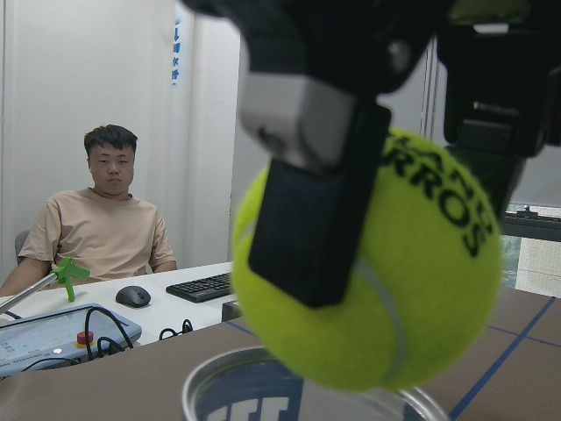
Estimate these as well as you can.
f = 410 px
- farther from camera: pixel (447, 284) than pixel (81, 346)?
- nope
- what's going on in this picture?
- a robot gripper is holding a yellow tennis ball above a round metal-rimmed container, while a man in a tan t-shirt sits at a white desk in the background.
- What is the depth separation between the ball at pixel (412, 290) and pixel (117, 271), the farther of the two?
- 144.1 centimeters
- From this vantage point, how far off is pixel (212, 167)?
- 243.7 centimeters
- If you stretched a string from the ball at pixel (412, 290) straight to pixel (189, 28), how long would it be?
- 262.4 centimeters
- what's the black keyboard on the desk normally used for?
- typing on a computer
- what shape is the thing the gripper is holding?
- round, like a sphere
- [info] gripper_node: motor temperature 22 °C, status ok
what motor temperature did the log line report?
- the log reported a motor temperature of 22 °c.
